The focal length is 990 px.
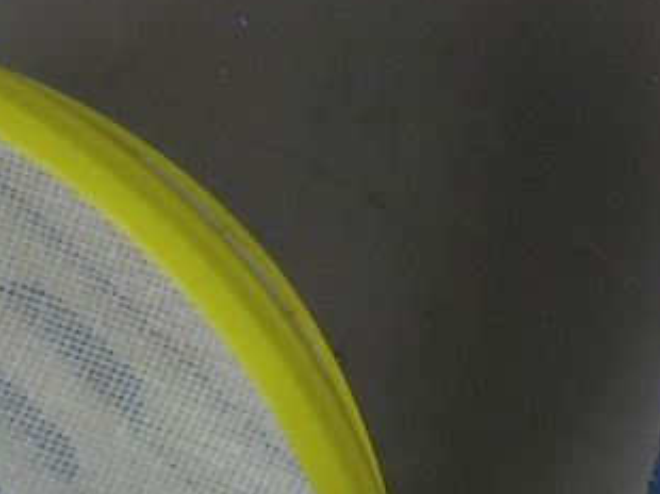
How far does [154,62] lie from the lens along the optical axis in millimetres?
295

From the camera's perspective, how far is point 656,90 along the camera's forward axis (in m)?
0.305

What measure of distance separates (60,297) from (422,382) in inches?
6.54

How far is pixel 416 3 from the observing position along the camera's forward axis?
0.298m

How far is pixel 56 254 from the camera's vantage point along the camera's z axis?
6.41 inches

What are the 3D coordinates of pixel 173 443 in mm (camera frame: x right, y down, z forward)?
(-27, 33, 166)

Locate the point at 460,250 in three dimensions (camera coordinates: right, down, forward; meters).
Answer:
(0.040, 0.001, 0.306)

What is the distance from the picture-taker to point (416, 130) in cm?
30.2

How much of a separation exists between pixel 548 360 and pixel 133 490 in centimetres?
17.6

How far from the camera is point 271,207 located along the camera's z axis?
301mm

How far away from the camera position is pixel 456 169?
0.303 meters

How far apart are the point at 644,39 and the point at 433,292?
0.320ft

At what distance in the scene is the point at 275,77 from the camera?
29.8cm

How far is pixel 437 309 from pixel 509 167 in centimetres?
4.8

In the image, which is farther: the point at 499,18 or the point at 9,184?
the point at 499,18

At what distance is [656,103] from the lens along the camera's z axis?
12.02 inches

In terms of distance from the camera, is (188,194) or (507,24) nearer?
(188,194)

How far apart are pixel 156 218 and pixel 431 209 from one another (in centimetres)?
17.7

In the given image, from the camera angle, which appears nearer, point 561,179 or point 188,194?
point 188,194

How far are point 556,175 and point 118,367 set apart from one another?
180 millimetres

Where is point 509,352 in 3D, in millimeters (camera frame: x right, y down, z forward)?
(57, 33, 310)
